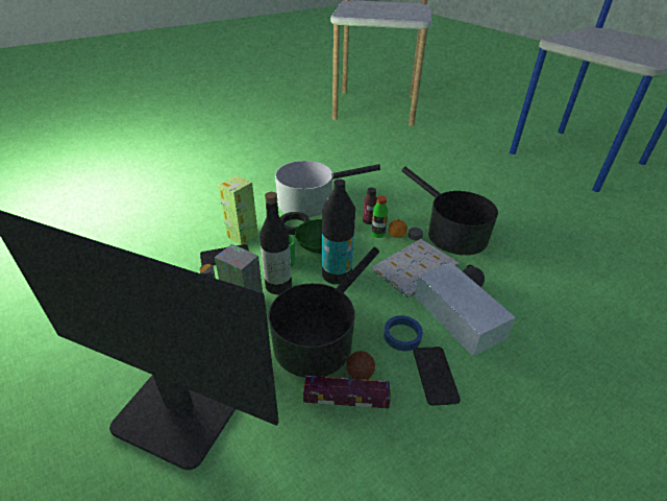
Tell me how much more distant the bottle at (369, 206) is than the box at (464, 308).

around 36.1 centimetres

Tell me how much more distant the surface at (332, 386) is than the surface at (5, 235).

around 22.0 centimetres

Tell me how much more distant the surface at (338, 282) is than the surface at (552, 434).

around 33.5 centimetres

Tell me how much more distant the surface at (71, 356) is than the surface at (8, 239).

around 30.7 centimetres

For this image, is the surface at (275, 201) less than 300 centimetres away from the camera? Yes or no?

yes

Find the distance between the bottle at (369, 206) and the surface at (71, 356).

around 93.3 centimetres

